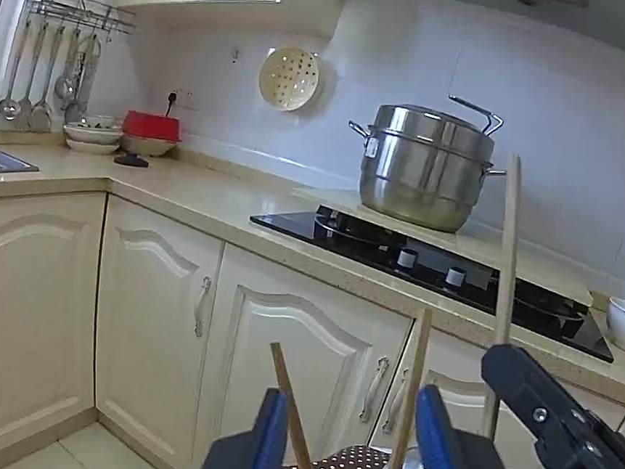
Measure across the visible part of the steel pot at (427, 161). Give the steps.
True span ~ 28.0 cm
Edge pixels: (360, 176), (491, 158)
Span in pixels = sqrt((491 - 360)**2 + (176 - 158)**2) = 132 px
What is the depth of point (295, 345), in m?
0.818
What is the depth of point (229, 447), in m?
0.091
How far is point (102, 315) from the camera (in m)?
1.045
